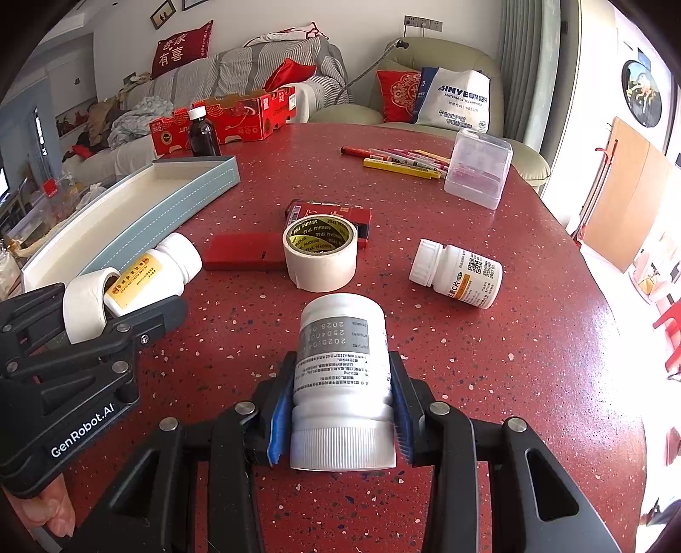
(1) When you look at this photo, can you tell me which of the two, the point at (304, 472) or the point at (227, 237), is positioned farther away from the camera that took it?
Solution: the point at (227, 237)
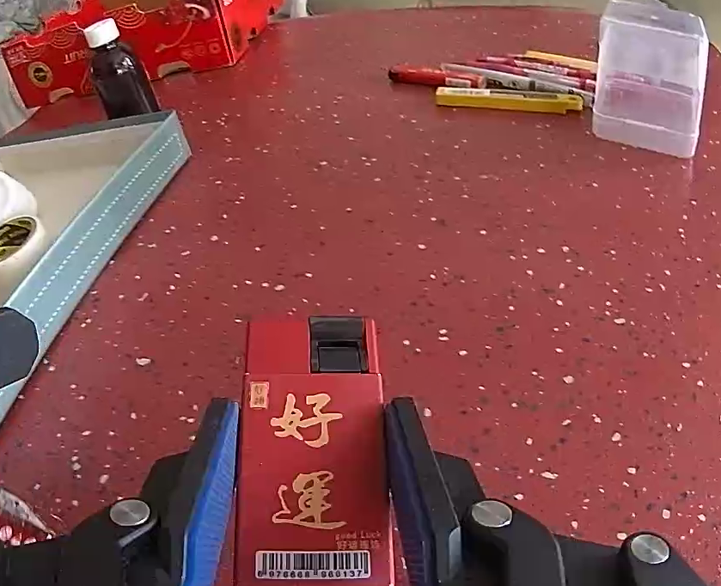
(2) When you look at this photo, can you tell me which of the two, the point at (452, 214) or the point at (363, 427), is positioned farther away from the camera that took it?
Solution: the point at (452, 214)
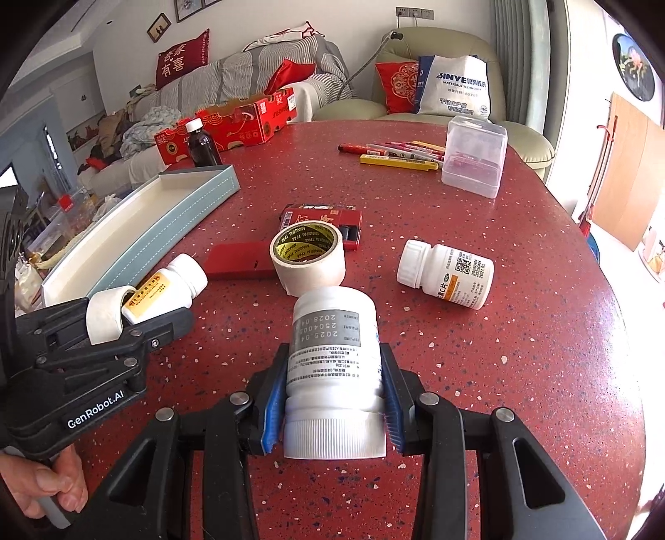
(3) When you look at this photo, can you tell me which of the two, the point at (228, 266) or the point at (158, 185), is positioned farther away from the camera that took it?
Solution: the point at (158, 185)
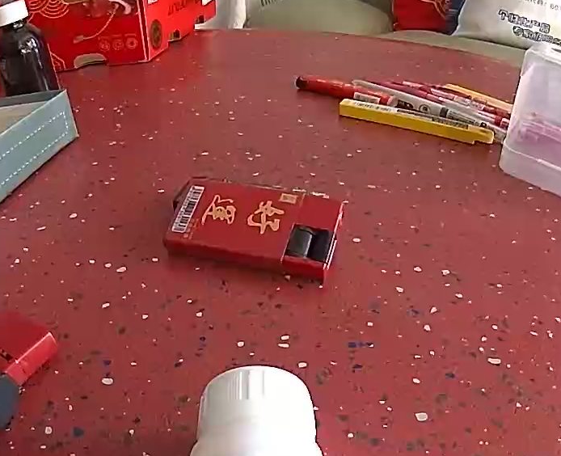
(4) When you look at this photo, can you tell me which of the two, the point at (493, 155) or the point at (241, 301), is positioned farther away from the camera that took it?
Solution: the point at (493, 155)
